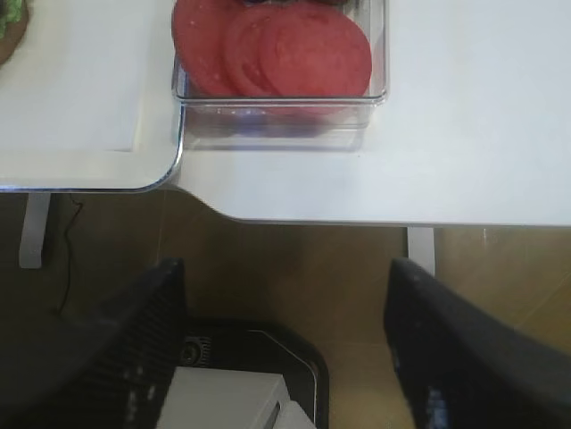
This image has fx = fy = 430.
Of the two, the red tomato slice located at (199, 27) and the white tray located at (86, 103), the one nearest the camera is the red tomato slice.
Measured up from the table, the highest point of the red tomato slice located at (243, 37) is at 40 millimeters.
